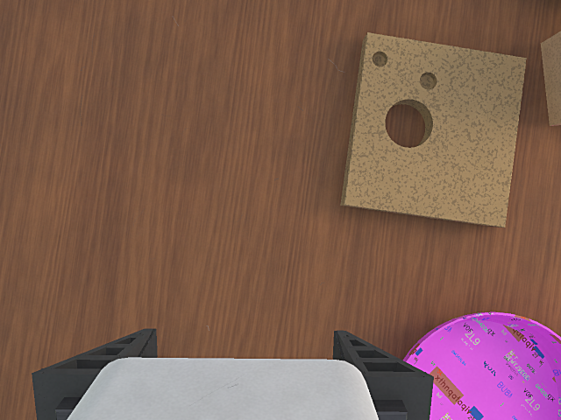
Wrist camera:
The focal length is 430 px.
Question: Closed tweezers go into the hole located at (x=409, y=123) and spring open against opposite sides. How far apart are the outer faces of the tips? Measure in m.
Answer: 0.035

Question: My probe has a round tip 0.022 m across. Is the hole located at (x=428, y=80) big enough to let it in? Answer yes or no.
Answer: No

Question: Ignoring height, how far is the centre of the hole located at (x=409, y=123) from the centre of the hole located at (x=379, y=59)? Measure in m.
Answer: 0.050

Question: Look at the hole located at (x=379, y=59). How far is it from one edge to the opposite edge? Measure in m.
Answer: 0.011

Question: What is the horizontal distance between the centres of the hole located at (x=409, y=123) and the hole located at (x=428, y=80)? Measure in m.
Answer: 0.034

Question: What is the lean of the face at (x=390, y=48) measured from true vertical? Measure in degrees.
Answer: 90

